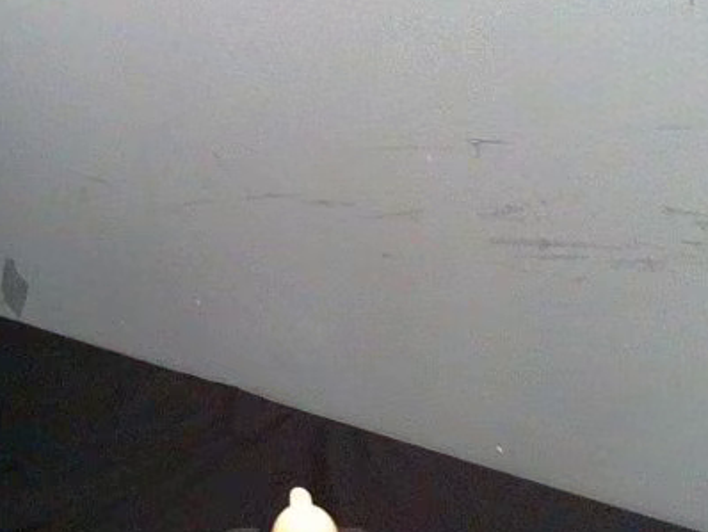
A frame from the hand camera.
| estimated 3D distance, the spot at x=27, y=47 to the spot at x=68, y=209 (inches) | 6.3 |
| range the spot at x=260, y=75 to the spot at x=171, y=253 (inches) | 7.7 |
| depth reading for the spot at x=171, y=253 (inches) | 24.8 |
